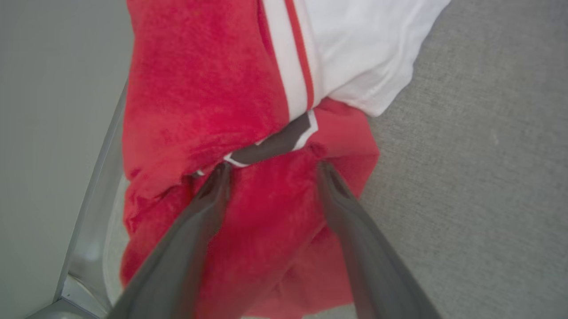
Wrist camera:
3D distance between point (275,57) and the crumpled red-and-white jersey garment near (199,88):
3.4cm
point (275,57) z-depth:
9.2cm
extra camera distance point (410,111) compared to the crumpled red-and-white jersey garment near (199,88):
3.2cm
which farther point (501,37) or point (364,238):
point (501,37)
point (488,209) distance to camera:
11.3cm
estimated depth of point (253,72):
9.0cm
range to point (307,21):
9.2cm
